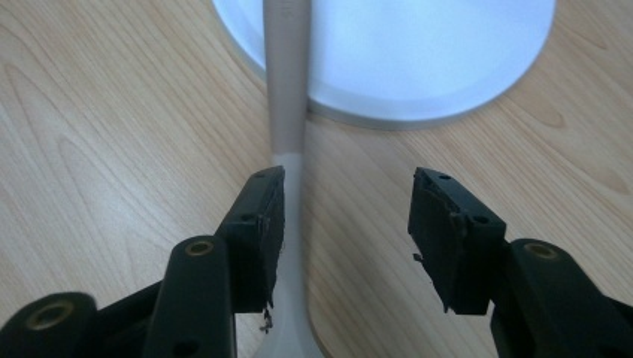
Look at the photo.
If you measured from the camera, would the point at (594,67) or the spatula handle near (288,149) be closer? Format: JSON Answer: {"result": "spatula handle near (288,149)"}
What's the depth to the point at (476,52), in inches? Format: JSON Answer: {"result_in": 7.2}
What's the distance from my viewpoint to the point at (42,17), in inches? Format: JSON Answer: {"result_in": 6.8}
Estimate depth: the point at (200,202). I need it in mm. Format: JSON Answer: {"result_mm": 162}
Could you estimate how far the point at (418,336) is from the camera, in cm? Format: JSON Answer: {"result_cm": 15.9}
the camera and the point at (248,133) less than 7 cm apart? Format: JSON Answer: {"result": false}
